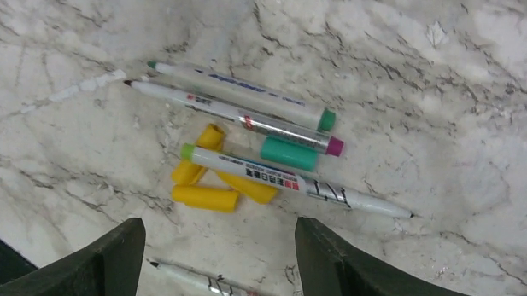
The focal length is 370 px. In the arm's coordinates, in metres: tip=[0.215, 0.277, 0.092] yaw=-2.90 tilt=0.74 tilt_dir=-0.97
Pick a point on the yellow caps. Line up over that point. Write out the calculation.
Yellow caps: at (206, 197)
Going straight down, the gripper lands at: (259, 190)
Error right in the picture ≈ -0.032 m
Error up in the picture ≈ -0.006 m
Picture right, in the arm's axes = (cos(yaw), sin(yaw)) = (cos(-2.90), sin(-2.90)) = (-0.971, -0.239)
Picture up, in the arm's axes = (-sin(yaw), cos(yaw)) = (0.239, -0.971)
Move = error right × picture right + error up × picture up = -0.032 × (-0.971, -0.239) + (-0.006) × (0.239, -0.971) = (0.030, 0.013) m
New position = tip + move = (0.215, 0.277) + (0.030, 0.013) = (0.245, 0.290) m
Length of the move = √(0.030² + 0.013²) = 0.033 m
Lined up already (within 0.02 m)? 0.033 ≥ 0.02, so no
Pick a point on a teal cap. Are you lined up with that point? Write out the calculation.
Teal cap: at (289, 152)
Going straight down, the gripper lands at: (259, 190)
Error right in the picture ≈ 0.016 m
Error up in the picture ≈ 0.023 m
Picture right, in the arm's axes = (cos(yaw), sin(yaw)) = (cos(-2.90), sin(-2.90)) = (-0.971, -0.239)
Picture up, in the arm's axes = (-sin(yaw), cos(yaw)) = (0.239, -0.971)
Move = error right × picture right + error up × picture up = 0.016 × (-0.971, -0.239) + 0.023 × (0.239, -0.971) = (-0.010, -0.026) m
New position = tip + move = (0.215, 0.277) + (-0.010, -0.026) = (0.205, 0.251) m
Length of the move = √((-0.010)² + (-0.026)²) = 0.028 m
Lined up (within 0.02 m)? 0.028 ≥ 0.02, so no
